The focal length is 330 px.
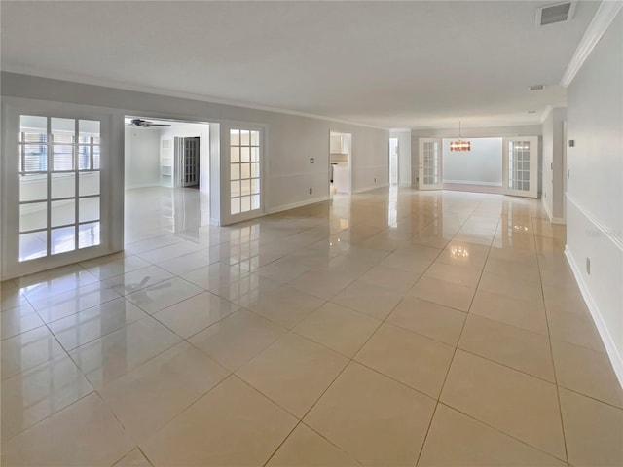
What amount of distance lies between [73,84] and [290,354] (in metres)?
4.14

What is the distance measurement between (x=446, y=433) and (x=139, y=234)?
531cm

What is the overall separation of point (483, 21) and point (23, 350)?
4122mm

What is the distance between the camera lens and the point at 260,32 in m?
2.73

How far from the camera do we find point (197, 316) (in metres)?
2.69

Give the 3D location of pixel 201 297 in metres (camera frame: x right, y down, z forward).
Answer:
(-1.03, 0.60, 3.06)

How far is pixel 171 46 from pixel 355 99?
3552 mm

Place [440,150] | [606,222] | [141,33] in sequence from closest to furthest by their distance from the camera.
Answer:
[606,222] < [141,33] < [440,150]

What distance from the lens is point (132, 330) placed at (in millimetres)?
2479

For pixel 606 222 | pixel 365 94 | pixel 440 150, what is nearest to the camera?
pixel 606 222

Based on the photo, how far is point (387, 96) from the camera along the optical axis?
5.54m

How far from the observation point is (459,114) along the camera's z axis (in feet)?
25.3

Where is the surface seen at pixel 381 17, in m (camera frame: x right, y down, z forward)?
(0.52, -1.62, 2.46)

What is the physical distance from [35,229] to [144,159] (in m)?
9.27

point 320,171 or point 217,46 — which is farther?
point 320,171

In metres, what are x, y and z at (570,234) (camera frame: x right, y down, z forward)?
(3.14, 0.02, 3.97)

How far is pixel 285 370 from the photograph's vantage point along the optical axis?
2014mm

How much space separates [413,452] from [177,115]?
528 cm

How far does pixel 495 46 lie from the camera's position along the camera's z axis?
3.11 metres

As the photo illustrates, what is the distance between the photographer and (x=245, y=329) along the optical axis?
8.19ft

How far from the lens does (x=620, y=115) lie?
1994 mm

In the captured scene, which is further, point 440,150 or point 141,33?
point 440,150

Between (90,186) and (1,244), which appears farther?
(90,186)
